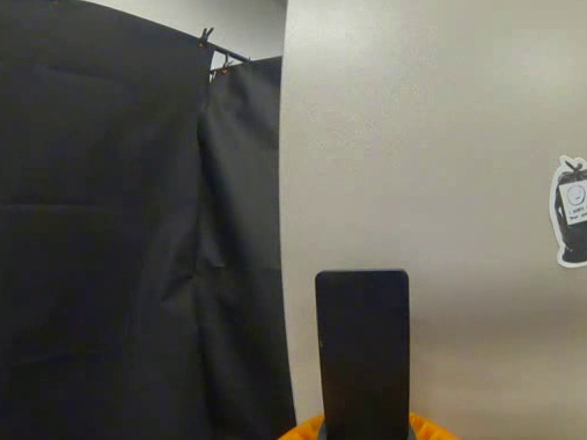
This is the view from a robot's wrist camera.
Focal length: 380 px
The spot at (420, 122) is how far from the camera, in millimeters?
159 millimeters
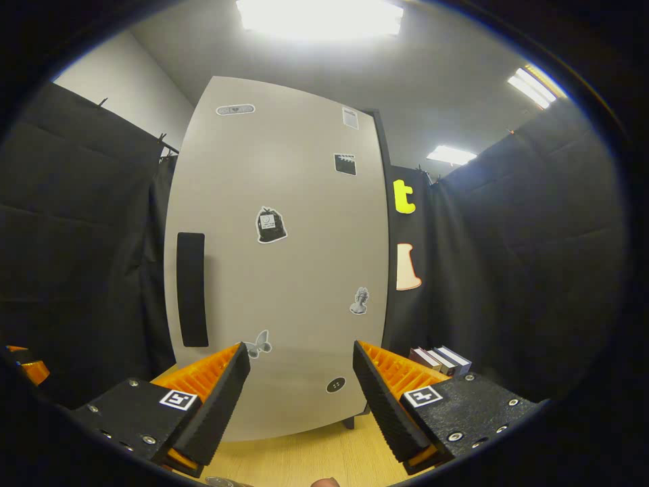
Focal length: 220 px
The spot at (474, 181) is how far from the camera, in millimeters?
955 millimeters
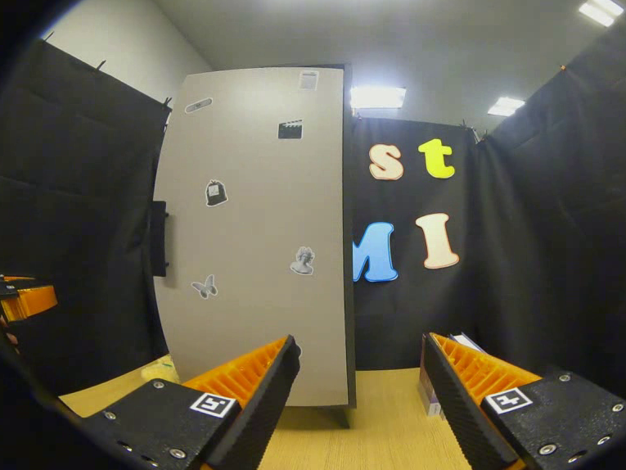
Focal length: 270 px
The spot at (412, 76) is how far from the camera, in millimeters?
2155 millimeters
